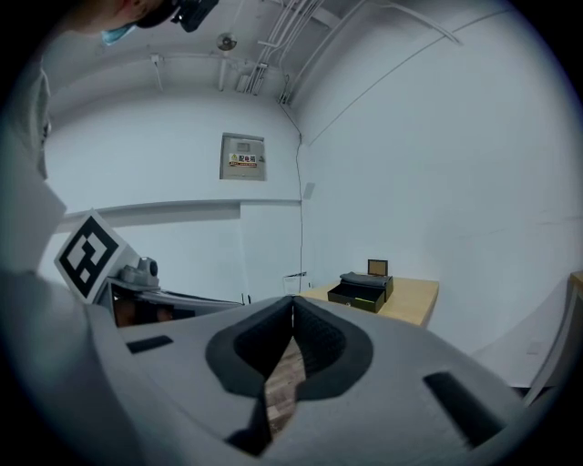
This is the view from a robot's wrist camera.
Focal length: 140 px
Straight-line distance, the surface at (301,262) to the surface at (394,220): 39 in.
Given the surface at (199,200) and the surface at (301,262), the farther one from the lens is the surface at (301,262).
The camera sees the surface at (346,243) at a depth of 44 in.
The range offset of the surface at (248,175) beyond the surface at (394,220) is 22 in.
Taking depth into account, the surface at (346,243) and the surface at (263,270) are 31 in apart.
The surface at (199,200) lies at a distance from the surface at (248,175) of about 21 in.
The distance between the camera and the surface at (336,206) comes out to 47 in.
